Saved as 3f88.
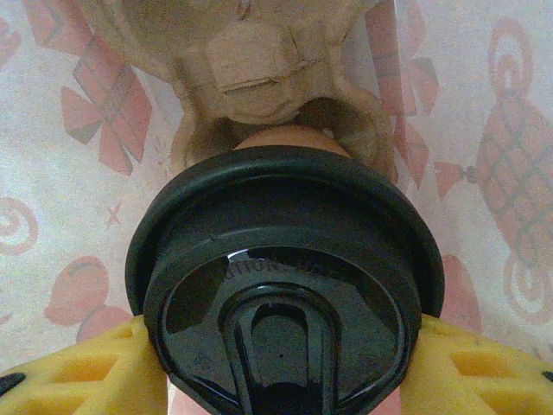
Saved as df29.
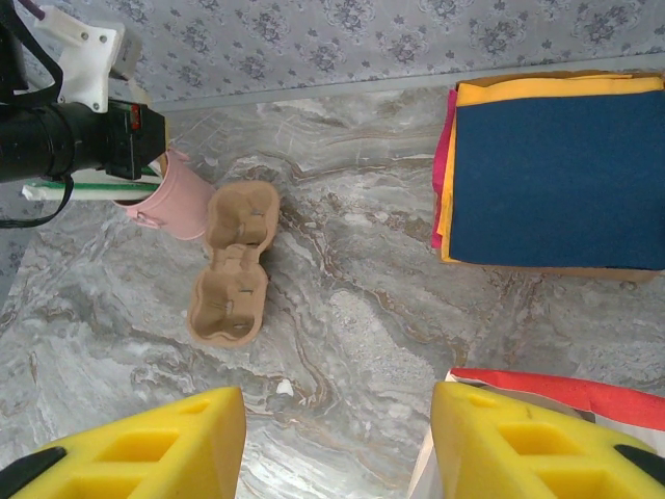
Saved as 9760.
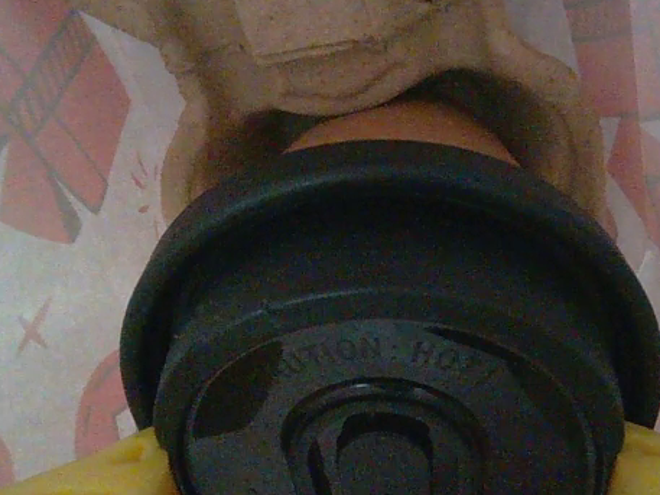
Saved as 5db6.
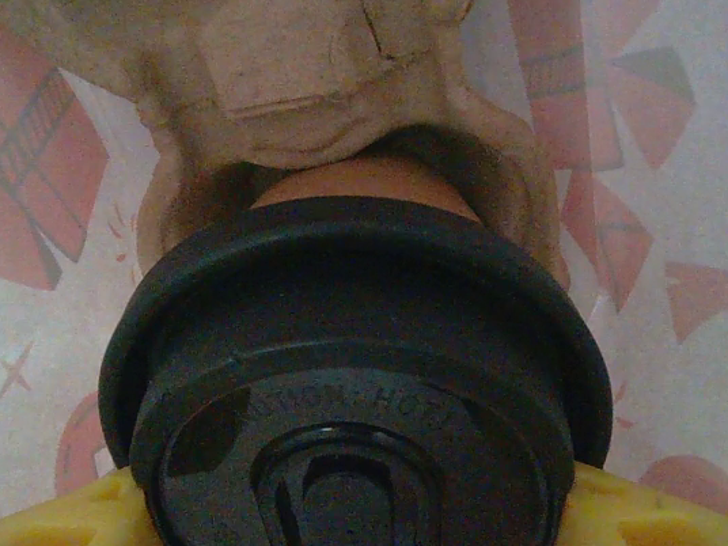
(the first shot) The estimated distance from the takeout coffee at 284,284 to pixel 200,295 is 1.9 centimeters.
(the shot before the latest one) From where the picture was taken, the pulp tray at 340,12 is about 9.9 centimeters away.
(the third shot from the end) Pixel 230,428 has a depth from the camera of 8.3 centimeters.
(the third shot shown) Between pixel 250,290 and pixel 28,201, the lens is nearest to pixel 250,290.
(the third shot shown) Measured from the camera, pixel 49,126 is 17.5 centimeters away.
